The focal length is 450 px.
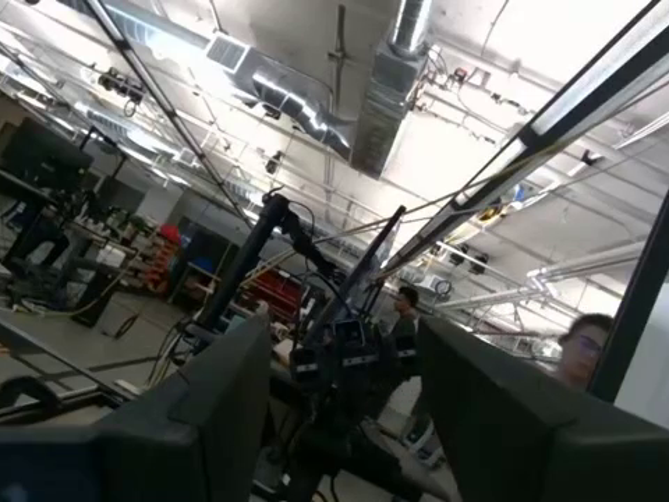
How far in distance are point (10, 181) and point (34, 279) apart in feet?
2.45

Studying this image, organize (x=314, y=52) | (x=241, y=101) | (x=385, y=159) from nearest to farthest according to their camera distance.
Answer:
(x=314, y=52), (x=385, y=159), (x=241, y=101)

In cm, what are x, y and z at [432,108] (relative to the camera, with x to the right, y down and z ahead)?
(59.9, -88.1, 283.3)

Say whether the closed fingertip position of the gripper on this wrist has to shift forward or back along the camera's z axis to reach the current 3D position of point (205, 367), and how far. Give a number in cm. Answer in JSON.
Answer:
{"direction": "back", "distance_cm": 3.5}

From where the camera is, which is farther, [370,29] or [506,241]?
[506,241]

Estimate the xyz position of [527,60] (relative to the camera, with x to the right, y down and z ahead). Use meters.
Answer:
(0.923, -0.915, 2.230)

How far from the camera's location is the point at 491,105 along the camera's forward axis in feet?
8.55

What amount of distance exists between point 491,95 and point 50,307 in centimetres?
303.5

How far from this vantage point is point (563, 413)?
0.06 meters

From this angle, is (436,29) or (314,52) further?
(314,52)

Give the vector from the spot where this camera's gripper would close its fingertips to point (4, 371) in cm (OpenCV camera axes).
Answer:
(-148.0, 52.0, 179.5)

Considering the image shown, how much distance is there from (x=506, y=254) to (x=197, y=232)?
2.77 metres

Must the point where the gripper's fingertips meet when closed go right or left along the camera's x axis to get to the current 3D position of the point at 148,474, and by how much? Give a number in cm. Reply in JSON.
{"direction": "left", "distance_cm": 2.0}

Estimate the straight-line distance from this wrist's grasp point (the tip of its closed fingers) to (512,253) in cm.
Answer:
424.1

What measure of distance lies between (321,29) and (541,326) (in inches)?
124.73

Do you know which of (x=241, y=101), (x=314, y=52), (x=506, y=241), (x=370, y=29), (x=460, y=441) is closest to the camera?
(x=460, y=441)

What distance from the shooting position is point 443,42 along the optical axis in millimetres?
2369

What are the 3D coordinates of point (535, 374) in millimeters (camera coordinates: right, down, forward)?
(33, 20, 76)

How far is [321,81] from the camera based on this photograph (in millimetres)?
3109

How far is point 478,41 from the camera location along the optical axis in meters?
2.25

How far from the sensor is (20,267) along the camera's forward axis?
315.4 centimetres

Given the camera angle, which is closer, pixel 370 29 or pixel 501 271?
pixel 370 29

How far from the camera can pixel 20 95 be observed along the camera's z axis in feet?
13.05

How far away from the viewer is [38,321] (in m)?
2.57

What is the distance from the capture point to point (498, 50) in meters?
2.26

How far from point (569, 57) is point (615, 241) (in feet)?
5.15

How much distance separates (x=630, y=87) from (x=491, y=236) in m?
2.42
